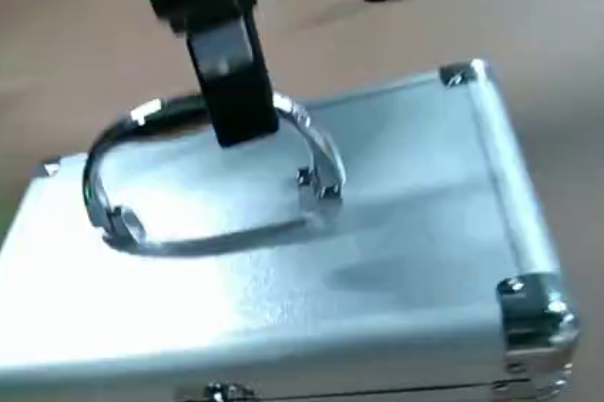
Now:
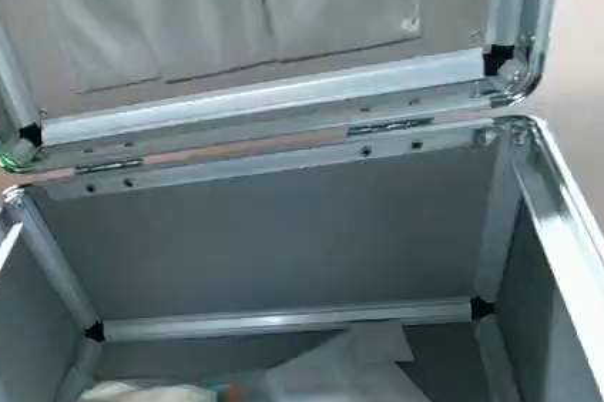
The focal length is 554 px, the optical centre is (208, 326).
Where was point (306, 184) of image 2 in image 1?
hidden
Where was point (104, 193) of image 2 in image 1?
hidden
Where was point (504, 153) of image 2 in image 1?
hidden
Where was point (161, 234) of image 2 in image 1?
hidden
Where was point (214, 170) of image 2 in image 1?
hidden
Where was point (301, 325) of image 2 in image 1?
hidden
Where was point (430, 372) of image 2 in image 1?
hidden
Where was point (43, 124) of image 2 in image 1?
hidden
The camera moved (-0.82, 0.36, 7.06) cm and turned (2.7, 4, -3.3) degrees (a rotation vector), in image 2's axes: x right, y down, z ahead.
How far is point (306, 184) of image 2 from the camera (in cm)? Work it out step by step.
Same point in image 1: hidden, so can't triangulate
Estimated depth ≈ 25.8 cm
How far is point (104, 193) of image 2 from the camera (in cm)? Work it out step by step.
Same point in image 1: hidden, so can't triangulate
Estimated depth ≈ 27.6 cm
